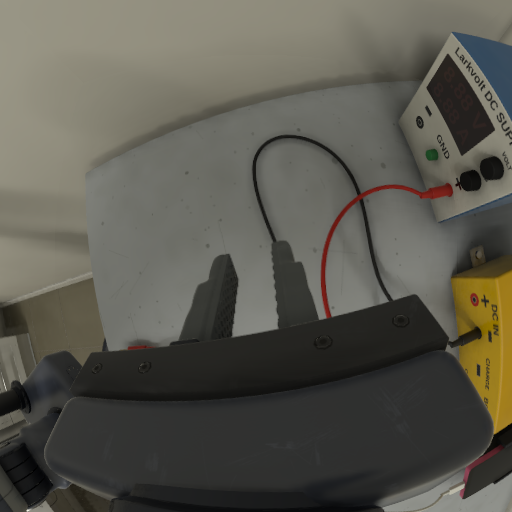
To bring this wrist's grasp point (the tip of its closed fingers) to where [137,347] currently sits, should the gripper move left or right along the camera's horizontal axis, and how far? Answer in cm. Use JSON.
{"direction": "left", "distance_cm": 13.6}

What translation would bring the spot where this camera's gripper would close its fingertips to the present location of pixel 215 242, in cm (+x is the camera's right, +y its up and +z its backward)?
(-4.1, 1.8, -11.0)

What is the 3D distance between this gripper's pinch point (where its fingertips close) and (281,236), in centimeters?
10.7

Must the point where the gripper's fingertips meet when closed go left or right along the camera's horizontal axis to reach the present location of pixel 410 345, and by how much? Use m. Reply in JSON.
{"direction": "right", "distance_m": 0.036}

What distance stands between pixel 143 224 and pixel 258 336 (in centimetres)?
25.9

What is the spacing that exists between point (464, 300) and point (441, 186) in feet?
0.390

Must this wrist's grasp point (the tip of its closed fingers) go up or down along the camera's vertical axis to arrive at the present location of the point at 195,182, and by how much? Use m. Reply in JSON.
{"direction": "up", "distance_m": 0.086}

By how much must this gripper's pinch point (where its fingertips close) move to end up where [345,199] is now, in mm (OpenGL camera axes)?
(93, 62, -93)

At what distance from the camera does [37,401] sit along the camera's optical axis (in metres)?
0.360

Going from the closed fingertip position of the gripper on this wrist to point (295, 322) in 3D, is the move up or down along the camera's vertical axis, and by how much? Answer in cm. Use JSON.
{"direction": "down", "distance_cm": 1.9}

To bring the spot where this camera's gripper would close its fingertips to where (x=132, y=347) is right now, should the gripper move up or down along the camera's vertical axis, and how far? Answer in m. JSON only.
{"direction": "down", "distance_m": 0.103}

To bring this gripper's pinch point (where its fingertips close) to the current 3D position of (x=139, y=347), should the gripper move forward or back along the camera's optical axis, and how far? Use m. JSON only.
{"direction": "forward", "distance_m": 0.105}

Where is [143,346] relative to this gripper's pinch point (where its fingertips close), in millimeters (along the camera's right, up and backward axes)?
(-128, -100, -106)

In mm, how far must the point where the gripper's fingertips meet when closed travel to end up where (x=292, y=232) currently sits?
110

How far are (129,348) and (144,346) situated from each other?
0.021 metres

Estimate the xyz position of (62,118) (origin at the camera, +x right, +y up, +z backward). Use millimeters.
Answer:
(-223, 159, -206)

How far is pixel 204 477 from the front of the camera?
0.034m

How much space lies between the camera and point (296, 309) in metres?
0.091

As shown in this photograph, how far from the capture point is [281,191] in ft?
0.852

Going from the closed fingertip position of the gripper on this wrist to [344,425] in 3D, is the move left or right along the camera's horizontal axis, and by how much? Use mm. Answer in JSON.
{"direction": "right", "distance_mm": 17}
